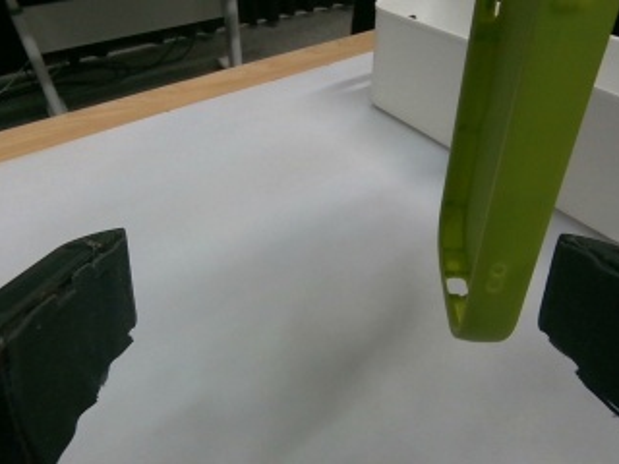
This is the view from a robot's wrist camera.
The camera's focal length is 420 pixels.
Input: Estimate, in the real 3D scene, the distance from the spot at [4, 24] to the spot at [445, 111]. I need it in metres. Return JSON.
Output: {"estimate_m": 2.092}
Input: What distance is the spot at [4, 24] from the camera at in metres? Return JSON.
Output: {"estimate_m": 1.713}
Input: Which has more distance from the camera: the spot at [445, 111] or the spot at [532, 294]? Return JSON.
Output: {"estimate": "spot at [445, 111]"}
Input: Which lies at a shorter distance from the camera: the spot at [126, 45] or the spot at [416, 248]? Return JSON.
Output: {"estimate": "spot at [416, 248]"}
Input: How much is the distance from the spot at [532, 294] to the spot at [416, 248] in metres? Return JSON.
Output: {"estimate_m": 0.076}
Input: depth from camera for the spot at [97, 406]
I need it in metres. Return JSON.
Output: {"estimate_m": 0.205}
